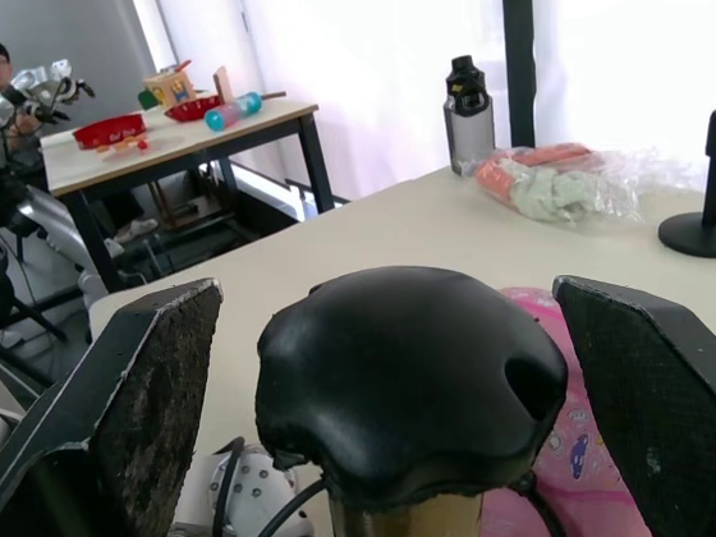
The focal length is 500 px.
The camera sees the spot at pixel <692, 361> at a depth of 6.5 cm.
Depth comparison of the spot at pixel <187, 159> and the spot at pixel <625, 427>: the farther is the spot at pixel <187, 159>.
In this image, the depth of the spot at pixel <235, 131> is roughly 144.6 cm.
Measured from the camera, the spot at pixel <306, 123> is 155.9 cm away.
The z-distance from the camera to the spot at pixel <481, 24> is 104.9 cm.
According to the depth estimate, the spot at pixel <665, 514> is 7.2 cm from the camera.
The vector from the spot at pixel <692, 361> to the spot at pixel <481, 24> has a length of 113.7 cm.
